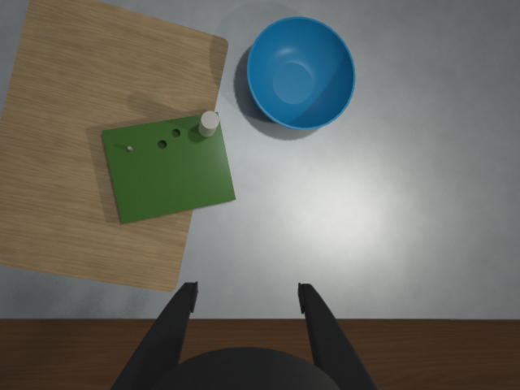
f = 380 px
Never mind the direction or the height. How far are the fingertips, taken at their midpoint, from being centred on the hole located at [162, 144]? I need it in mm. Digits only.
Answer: 125
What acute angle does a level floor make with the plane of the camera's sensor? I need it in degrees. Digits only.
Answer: 12
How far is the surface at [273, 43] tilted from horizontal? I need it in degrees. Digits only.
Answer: 48
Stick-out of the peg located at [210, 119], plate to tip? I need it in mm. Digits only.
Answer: 65
